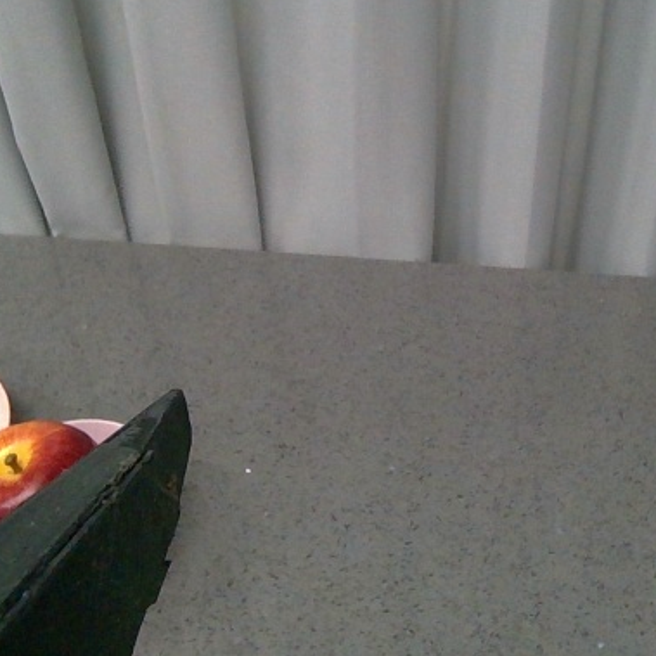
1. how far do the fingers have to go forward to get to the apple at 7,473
6.6 in
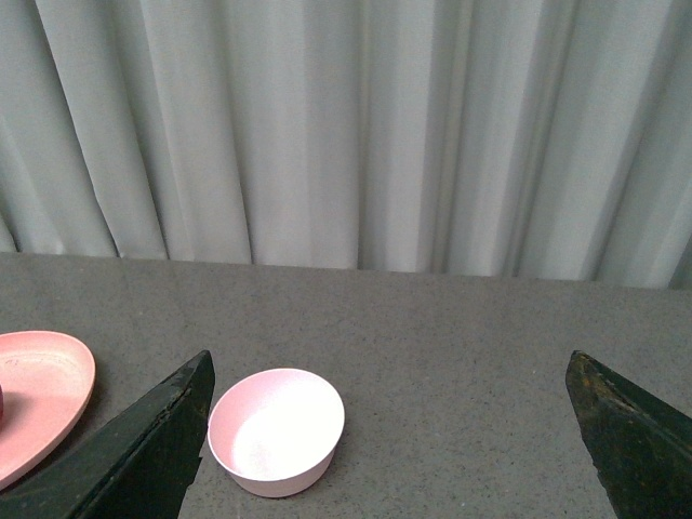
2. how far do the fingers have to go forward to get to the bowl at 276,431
8.3 in
